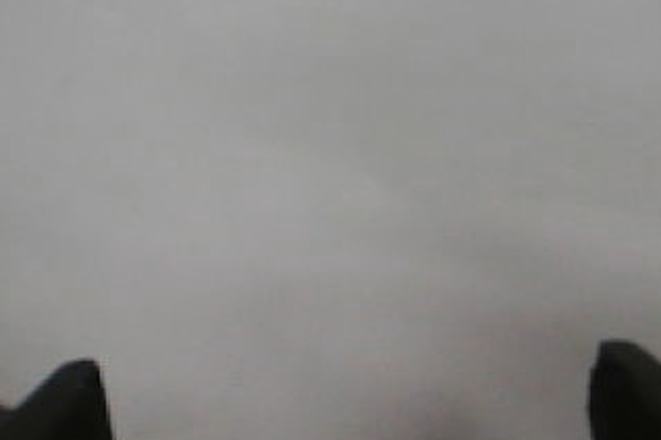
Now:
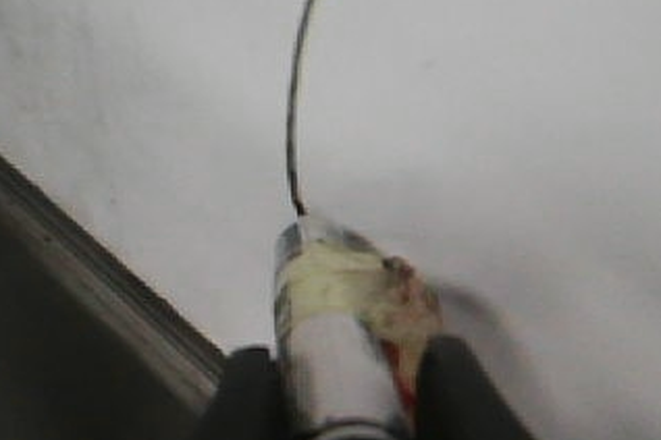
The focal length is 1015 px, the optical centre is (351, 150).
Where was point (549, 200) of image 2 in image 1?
[212, 147]
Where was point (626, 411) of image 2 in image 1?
[338, 296]
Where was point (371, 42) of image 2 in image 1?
[32, 80]
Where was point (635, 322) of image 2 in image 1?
[312, 218]
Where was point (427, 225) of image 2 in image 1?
[137, 215]
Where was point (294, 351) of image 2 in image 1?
moved
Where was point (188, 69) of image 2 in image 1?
out of view
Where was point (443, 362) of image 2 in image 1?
on the gripper
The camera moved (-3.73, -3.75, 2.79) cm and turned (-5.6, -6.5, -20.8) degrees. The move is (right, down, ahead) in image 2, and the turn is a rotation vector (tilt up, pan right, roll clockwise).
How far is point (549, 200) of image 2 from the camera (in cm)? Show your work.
Match in image 1: (212, 147)
Lens distortion: small
With the camera's turn undone = (212, 147) rotated by (5.6, 6.5, 20.8) degrees = (353, 21)
Parallax in x = 353 - 549 = -196 px
Pixels from centre = 353 - 351 = 2 px
Depth = (focal length * move right - pixels from centre * move ahead) / parallax = (1015 * (-3.73) - 2 * 2.79) / (-196) = (-3785.95 - 5.58) / (-196) = -3791.53 / (-196) = 19.3 cm
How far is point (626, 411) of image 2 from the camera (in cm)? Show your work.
Match in image 1: (338, 296)
Lens distortion: small
With the camera's turn undone = (338, 296) rotated by (5.6, 6.5, 20.8) degrees = (418, 205)
Parallax in x = 418 - 626 = -208 px
Pixels from centre = 418 - 351 = 67 px
Depth = (focal length * move right - pixels from centre * move ahead) / parallax = (1015 * (-3.73) - 67 * 2.79) / (-208) = (-3785.95 - 186.93) / (-208) = -3972.88 / (-208) = 19.1 cm
